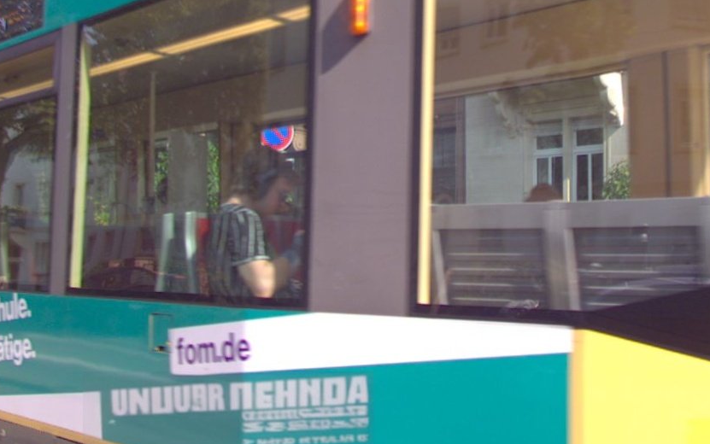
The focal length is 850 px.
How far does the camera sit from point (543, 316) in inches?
91.9

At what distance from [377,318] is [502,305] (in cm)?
244

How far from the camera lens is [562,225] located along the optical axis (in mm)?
2320

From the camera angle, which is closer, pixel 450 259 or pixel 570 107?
pixel 570 107

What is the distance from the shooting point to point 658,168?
221 centimetres

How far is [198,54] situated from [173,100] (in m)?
0.24

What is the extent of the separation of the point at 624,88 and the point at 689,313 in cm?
63

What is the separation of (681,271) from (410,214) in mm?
800

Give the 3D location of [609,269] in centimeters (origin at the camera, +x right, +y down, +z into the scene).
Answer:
(67, 12, 223)

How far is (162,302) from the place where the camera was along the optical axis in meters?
3.44

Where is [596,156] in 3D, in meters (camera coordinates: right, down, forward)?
(0.65, -0.17, 2.28)

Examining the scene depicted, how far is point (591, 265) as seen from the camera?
2256 millimetres

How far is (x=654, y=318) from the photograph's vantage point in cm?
225

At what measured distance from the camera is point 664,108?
2.18m

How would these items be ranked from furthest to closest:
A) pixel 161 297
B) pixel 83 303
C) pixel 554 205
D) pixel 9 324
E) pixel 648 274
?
pixel 9 324 > pixel 83 303 > pixel 161 297 > pixel 554 205 > pixel 648 274

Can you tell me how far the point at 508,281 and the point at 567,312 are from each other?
19cm

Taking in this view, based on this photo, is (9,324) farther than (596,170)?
Yes

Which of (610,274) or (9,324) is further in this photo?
(9,324)

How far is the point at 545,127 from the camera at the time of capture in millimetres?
2380

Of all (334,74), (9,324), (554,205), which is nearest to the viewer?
(554,205)

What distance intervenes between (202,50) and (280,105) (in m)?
3.12

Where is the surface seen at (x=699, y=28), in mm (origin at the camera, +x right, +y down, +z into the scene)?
(1719, -937, 4223)

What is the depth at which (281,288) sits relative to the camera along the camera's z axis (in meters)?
2.98
